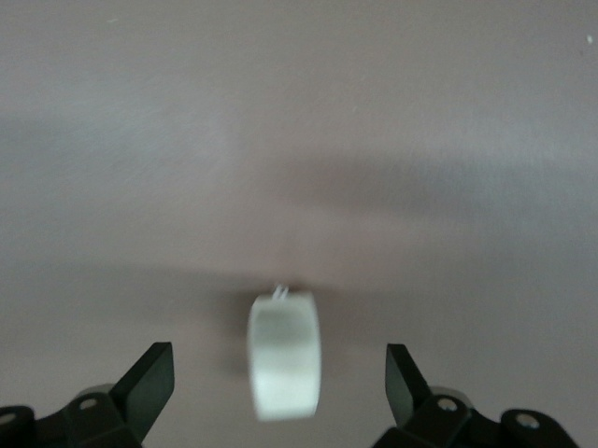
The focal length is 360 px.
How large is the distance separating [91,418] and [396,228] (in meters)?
0.17

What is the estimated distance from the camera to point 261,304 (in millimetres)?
208

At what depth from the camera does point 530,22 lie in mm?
193

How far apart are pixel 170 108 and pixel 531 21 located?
0.655 ft

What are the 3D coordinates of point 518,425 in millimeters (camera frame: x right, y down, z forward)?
(56, 51, 93)

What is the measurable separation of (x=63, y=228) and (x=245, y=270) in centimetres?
10.5

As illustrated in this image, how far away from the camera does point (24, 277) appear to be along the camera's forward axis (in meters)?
0.21

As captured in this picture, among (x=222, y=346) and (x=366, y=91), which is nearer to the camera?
(x=366, y=91)

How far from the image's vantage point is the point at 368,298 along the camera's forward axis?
0.22m

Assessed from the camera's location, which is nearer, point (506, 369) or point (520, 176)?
point (520, 176)

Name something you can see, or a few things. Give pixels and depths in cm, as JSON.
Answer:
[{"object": "bun", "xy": [285, 355], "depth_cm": 18.6}]

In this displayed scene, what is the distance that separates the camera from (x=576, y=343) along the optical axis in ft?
0.75

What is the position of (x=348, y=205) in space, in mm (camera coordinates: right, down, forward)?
(27, -13, 207)

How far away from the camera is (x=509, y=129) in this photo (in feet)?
0.67

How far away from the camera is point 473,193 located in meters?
0.21

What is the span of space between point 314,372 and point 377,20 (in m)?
0.19

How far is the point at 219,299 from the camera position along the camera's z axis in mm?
214
